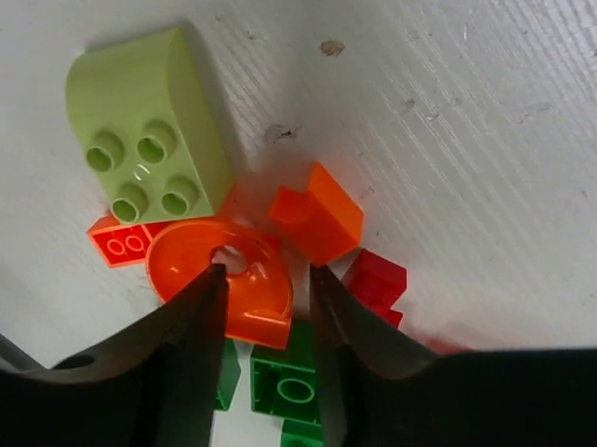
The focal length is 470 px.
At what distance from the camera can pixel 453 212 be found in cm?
13.4

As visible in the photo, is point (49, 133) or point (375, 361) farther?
point (49, 133)

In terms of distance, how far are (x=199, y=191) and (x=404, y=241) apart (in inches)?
2.50

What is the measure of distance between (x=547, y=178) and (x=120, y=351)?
111 mm

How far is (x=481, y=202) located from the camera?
0.130m

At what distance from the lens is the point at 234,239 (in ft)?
0.462

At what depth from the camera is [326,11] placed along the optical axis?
0.109m

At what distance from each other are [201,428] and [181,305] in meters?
0.026

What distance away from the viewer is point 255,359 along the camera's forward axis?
160mm

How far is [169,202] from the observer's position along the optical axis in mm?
126

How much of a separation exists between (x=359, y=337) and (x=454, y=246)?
0.066m

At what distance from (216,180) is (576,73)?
0.304ft

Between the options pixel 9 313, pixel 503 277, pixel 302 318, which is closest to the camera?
pixel 503 277

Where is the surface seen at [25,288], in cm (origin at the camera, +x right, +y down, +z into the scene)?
(-11.7, 2.8, 19.4)

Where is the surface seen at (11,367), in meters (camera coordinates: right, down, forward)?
(-0.144, 0.073, 0.229)

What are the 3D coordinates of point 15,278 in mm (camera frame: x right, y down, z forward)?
(-119, 23, 192)

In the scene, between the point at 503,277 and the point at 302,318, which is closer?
the point at 503,277

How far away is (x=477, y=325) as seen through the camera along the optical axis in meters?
0.157

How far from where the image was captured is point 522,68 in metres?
0.108

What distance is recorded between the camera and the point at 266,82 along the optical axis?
12.2 centimetres

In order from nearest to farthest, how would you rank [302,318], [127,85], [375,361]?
[375,361] < [127,85] < [302,318]

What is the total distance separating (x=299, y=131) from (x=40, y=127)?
8.4 centimetres

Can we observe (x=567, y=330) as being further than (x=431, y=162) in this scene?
Yes
